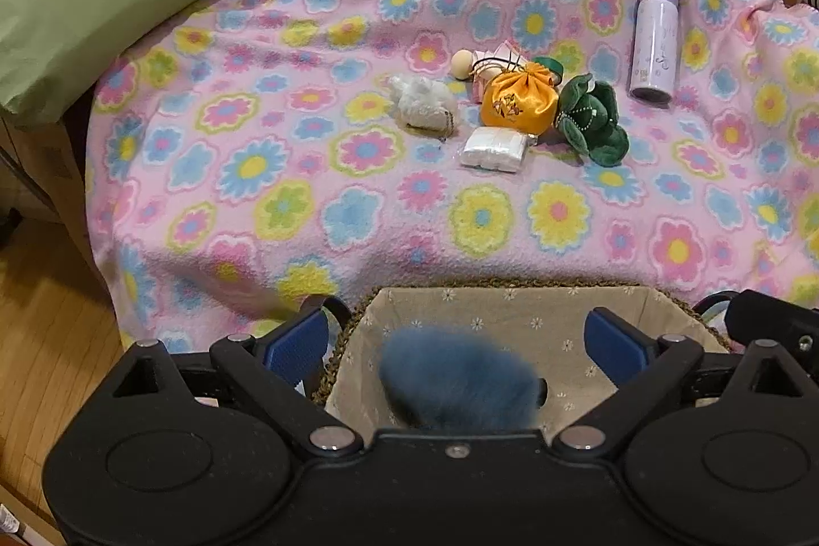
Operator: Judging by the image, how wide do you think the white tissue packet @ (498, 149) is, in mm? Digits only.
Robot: 51
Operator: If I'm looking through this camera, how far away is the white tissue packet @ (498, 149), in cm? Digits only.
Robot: 35.2
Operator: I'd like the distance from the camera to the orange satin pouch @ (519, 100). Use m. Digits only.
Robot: 0.397
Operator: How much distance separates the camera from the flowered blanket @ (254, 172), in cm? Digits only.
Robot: 34.0
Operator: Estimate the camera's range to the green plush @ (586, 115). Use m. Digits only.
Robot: 0.382
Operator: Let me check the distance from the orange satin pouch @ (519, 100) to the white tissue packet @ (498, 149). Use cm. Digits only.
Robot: 7.6
